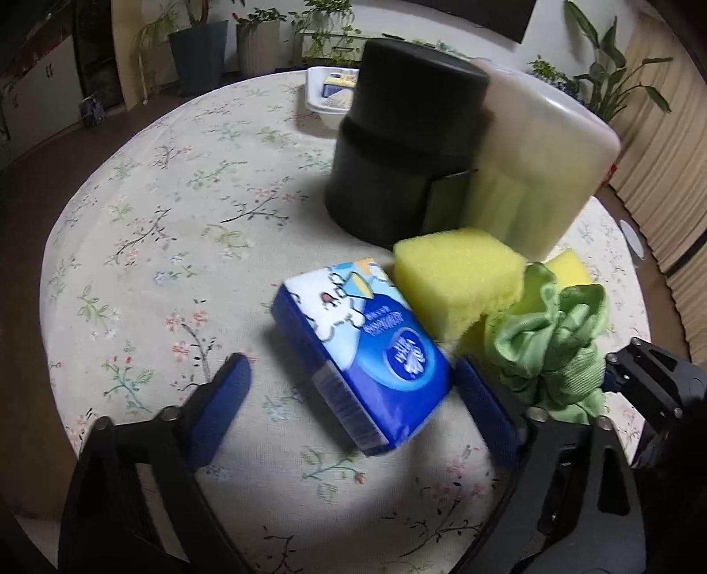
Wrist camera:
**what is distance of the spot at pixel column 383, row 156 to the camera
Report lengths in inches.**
4.9

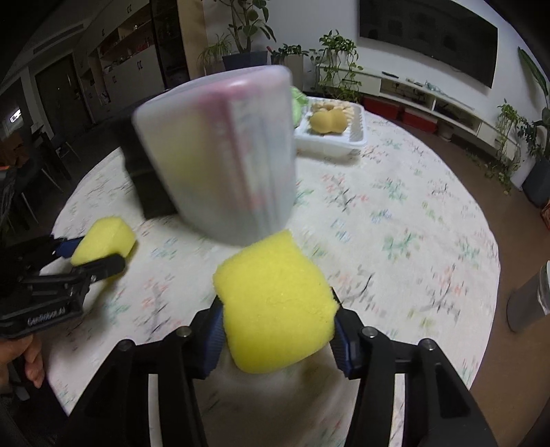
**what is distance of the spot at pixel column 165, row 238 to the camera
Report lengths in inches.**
7.2

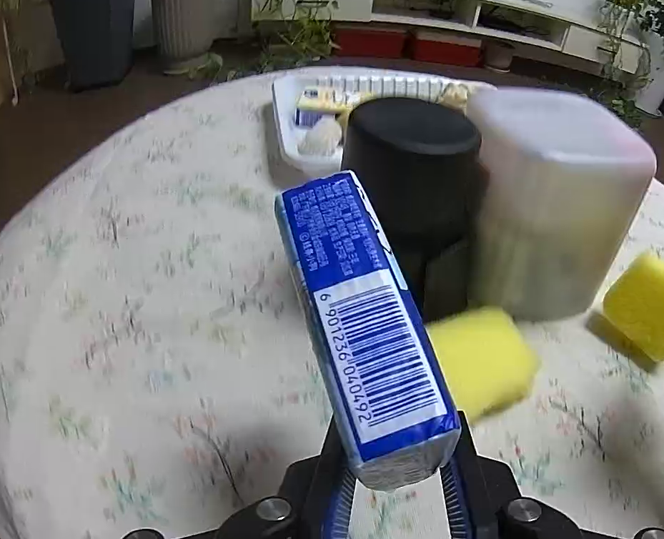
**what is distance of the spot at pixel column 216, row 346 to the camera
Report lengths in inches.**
9.5

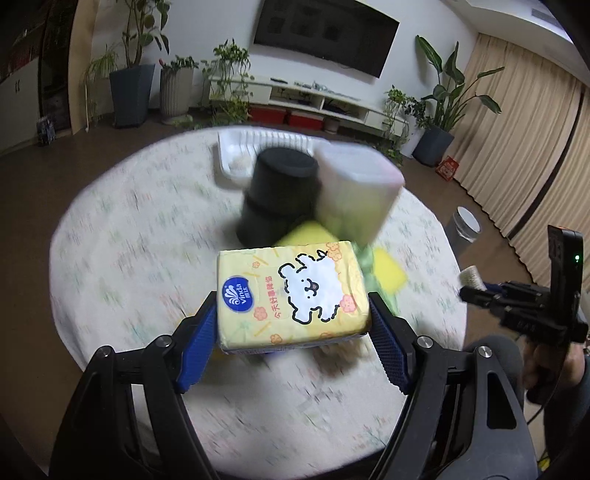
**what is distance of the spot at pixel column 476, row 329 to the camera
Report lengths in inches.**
37.3

